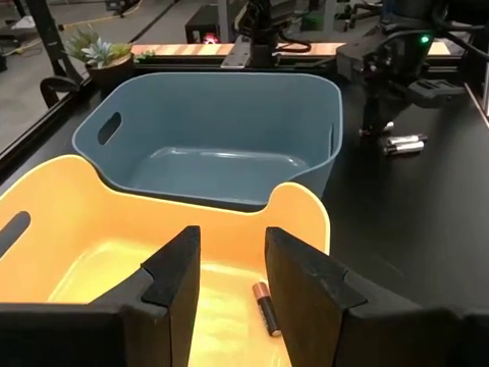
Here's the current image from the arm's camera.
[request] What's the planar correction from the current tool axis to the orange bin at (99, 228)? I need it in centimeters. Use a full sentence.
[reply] It's 13.4 cm to the left and 12.5 cm down in the gripper's frame.
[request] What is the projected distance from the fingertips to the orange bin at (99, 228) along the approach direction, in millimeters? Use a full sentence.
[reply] Along where the gripper points, the separation between its tips and the orange bin at (99, 228) is 255 mm.
